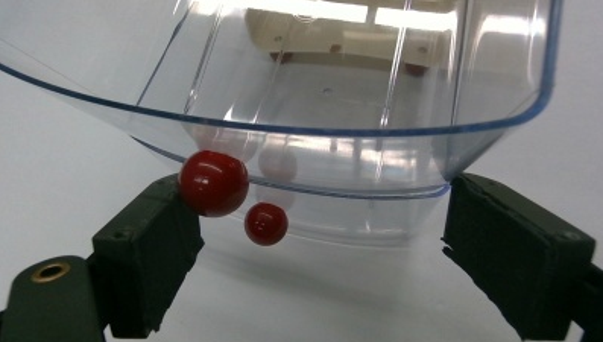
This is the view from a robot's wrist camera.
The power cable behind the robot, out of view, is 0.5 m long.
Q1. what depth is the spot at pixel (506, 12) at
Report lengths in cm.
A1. Maybe 24.6 centimeters.

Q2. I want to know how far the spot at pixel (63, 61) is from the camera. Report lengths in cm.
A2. It's about 28.1 centimeters away.

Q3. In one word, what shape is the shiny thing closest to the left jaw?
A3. Sphere

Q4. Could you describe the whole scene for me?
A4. A clear plastic container with bluish edges sits on a pale, plain surface, with bright light reflecting off it. Two shiny red balls are in front of it, one looking larger than the other. Dark gripper jaws reach in from the left and right sides.

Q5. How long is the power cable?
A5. The power cable is 0.5 m long.

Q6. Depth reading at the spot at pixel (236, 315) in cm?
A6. Its depth is about 14.6 centimeters.

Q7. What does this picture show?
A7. It shows two glossy red balls and a clear plastic container between the dark jaws of a gripper.

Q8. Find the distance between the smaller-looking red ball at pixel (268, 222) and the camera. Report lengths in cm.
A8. Somewhere near 12.8 centimeters.

